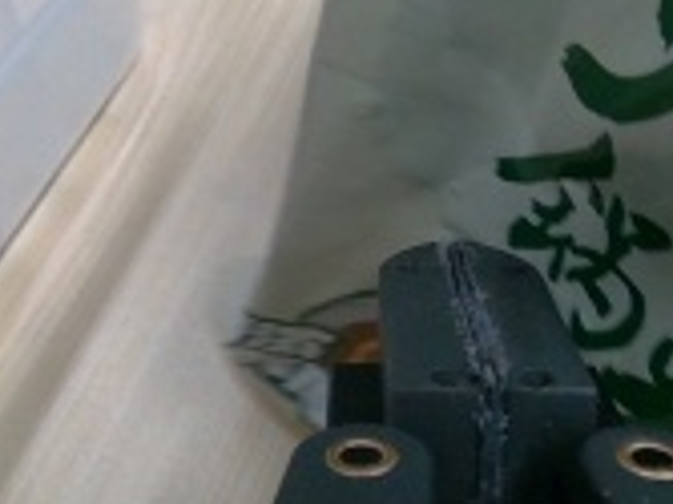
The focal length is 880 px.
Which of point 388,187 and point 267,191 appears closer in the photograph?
point 388,187

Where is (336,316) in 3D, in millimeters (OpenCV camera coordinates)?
(0, 12, 161)

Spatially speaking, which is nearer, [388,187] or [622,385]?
[622,385]

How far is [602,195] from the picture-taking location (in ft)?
0.31

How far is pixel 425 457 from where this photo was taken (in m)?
0.07

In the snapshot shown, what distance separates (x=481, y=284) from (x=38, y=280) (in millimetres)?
132

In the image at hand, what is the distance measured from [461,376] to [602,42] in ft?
0.17

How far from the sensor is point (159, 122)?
0.765ft

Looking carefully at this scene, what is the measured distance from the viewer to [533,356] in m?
0.08

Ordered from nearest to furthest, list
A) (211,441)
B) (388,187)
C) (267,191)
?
(388,187), (211,441), (267,191)

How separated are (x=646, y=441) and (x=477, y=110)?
4.7 cm

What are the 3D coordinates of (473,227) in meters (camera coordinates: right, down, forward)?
(0.019, -0.003, 0.118)

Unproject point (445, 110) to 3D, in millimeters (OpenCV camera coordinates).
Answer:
(14, -18, 110)

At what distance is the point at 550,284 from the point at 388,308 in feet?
0.08

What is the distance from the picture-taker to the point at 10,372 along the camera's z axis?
0.19 m

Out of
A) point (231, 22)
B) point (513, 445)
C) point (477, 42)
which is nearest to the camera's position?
point (513, 445)

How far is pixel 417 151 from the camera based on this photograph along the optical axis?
11.8cm

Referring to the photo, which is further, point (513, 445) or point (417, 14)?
point (417, 14)

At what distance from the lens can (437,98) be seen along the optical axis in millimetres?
109

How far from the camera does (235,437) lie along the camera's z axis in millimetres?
182

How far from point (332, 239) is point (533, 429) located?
7.0 cm

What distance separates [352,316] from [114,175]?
9.2 cm

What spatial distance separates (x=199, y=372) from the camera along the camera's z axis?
191 millimetres
